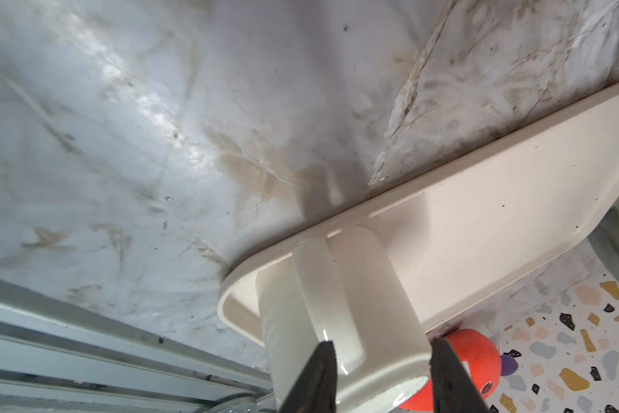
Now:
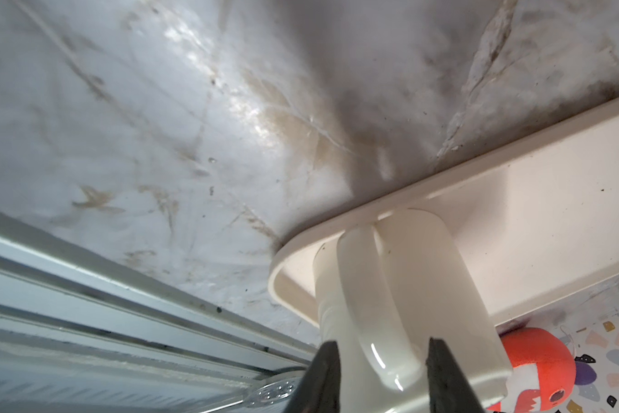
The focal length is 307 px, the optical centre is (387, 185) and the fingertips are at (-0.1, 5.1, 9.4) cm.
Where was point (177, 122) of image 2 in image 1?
[139, 168]
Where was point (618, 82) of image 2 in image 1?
[501, 127]
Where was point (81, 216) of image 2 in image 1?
[28, 257]
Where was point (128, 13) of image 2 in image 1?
[107, 86]
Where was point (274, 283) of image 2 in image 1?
[223, 306]
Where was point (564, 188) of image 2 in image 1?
[473, 205]
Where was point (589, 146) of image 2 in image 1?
[488, 172]
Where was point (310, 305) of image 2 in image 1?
[255, 325]
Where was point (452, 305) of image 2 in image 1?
[387, 309]
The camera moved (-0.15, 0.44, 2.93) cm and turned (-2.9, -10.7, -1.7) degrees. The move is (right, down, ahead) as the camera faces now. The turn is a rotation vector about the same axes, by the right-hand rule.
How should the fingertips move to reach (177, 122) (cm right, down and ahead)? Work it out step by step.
Same point in image 1: (139, 168)
Lens distortion: small
Corrected for the turn = (139, 168) rotated by (2.9, 10.7, 1.7) degrees = (222, 149)
Disparity in x = 222 − 177 = 45 px
Pixels from centre = 222 − 387 = -165 px
Depth = (focal length × move right − pixels from centre × move ahead) / disparity = (307 × (-0.15) − (-165) × 2.93) / 45 = (-46.05 − (-483.45)) / 45 = 437.4 / 45 = 9.7 cm
Right of the camera = (x − centre x) × depth / focal length = (177 − 387) × 9.7 / 307 = -6.6 cm
Down from the camera = (y − centre y) × depth / focal length = (122 − 185) × 9.7 / 307 = -2.0 cm
From the fingertips = (right, down, depth) − fingertips = (-6.6, -2.0, 9.7) − (-0.1, 5.1, 9.4) = (-6.5, -7.1, 0.3) cm
Between the fingers? no
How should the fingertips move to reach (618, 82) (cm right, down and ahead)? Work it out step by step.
Same point in image 1: (501, 127)
Lens distortion: small
Corrected for the turn = (501, 127) rotated by (2.9, 10.7, 1.7) degrees = (576, 109)
Disparity in x = 576 − 618 = -42 px
Pixels from centre = 576 − 387 = 189 px
Depth = (focal length × move right − pixels from centre × move ahead) / disparity = (307 × (-0.15) − 189 × 2.93) / (-42) = (-46.05 − 553.77) / (-42) = -599.82 / (-42) = 14.3 cm
Right of the camera ≈ 10.8 cm
Down from the camera ≈ -4.5 cm
From the fingertips = (right, down, depth) − fingertips = (10.8, -4.5, 14.3) − (-0.1, 5.1, 9.4) = (10.9, -9.6, 4.9) cm
Between the fingers? no
